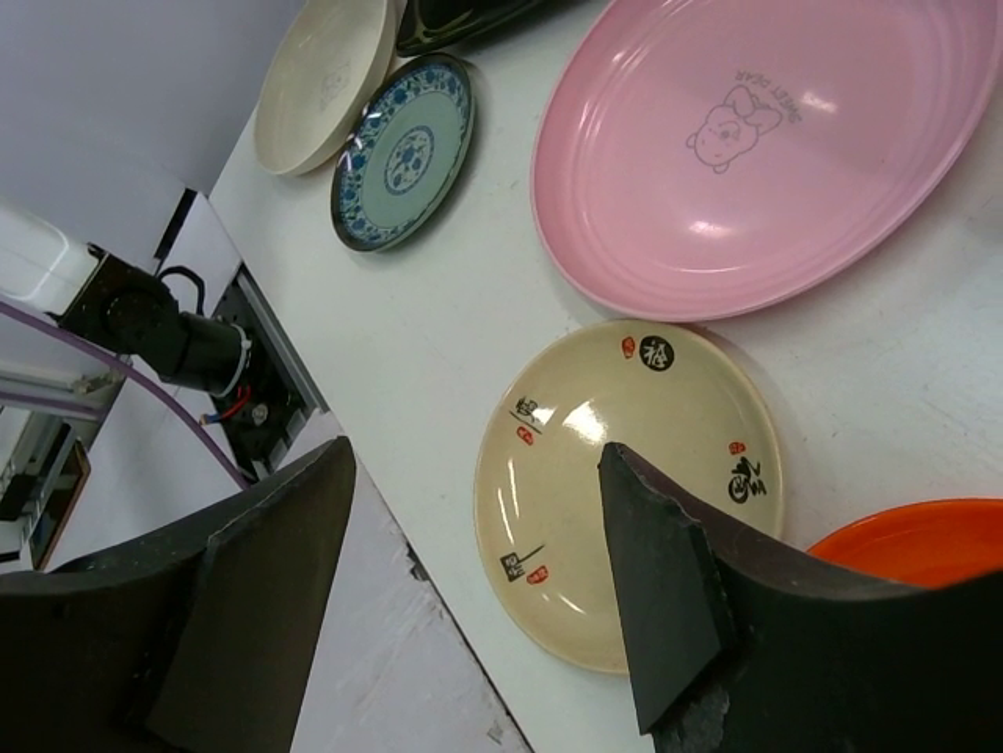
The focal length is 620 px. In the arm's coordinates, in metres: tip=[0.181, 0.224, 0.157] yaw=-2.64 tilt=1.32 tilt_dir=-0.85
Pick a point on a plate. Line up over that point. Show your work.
Plate: pixel (646, 385)
Spot straight below the gripper: (708, 518)
Offset right in the picture ≈ -0.020 m
Offset up in the picture ≈ 0.061 m
Picture right, in the arm's axes = (cos(yaw), sin(yaw)) = (cos(-2.64), sin(-2.64)) = (-0.877, -0.481)
Picture up, in the arm's axes = (-sin(yaw), cos(yaw)) = (0.481, -0.877)
Move = offset right · picture right + offset up · picture up = -0.020 · (-0.877, -0.481) + 0.061 · (0.481, -0.877) = (0.047, -0.044) m
Target = tip + move = (0.181, 0.224) + (0.047, -0.044) = (0.228, 0.180) m
Distance to move = √(0.047² + (-0.044)²) = 0.064 m
Lined up before moving (within 0.02 m)? 0.064 ≥ 0.02, so no
